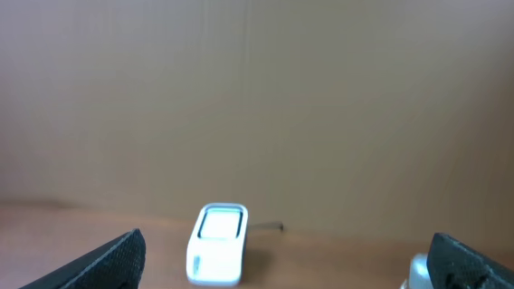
1. how far in front of the tool tip is the white barcode scanner, along the approach
11.2 inches
2. sideways and vertical correction to aim the gripper at the white barcode scanner?
left 4.6 inches, down 11.2 inches
